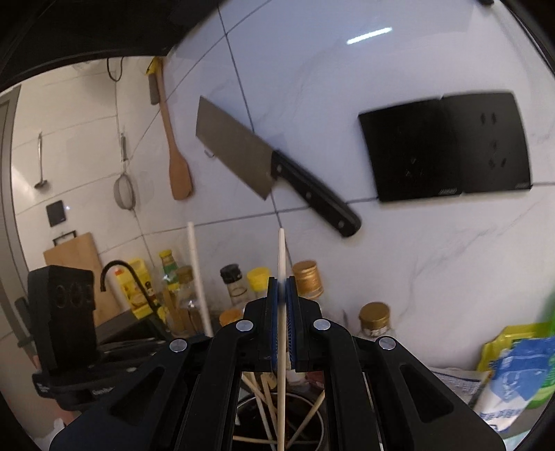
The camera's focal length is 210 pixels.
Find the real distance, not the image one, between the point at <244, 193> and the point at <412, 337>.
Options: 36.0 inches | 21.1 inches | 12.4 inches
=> 12.4 inches
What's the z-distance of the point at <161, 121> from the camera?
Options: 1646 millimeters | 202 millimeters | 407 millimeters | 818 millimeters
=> 407 millimeters
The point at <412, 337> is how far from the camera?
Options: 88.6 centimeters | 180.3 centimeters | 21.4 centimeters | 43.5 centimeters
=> 21.4 centimeters
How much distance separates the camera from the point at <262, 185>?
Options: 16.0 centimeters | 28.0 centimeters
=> 28.0 centimeters
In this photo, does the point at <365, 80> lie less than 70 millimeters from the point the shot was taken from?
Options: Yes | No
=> No
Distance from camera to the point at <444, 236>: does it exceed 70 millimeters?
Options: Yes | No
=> Yes
